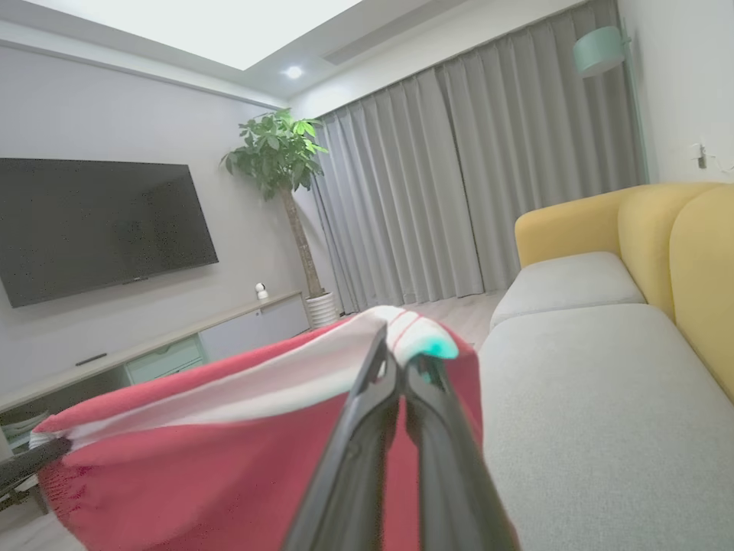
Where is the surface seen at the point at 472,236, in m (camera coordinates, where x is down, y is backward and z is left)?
(-0.378, -3.590, -1.020)

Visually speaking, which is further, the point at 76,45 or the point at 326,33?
the point at 326,33

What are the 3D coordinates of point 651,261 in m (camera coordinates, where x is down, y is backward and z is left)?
(-0.053, -1.223, -0.988)

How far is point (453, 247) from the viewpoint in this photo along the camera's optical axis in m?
3.69

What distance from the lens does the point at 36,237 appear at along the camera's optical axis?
2002mm

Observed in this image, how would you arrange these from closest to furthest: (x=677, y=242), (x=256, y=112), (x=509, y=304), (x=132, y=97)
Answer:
(x=677, y=242) → (x=509, y=304) → (x=132, y=97) → (x=256, y=112)

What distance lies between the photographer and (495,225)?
347.0cm

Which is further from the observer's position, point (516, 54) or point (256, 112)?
point (256, 112)

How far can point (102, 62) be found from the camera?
2573mm

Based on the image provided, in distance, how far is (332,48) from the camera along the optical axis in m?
3.45

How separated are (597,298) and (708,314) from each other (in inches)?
22.04

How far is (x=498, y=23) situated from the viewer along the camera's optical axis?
122.73 inches

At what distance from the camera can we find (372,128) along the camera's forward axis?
151.42 inches

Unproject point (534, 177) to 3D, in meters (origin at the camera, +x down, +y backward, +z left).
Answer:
(-0.851, -3.238, -1.456)

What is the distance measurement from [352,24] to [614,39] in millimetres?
1937

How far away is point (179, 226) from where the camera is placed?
2.72 meters

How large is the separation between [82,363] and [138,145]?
147.1cm

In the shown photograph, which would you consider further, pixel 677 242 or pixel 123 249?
pixel 123 249

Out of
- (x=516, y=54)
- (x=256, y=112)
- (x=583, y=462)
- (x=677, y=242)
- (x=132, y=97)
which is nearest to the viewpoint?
(x=583, y=462)

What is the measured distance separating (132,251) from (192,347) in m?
0.69

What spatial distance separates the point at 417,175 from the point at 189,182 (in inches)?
78.13

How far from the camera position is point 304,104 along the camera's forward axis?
411.4cm

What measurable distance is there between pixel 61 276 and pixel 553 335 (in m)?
2.37
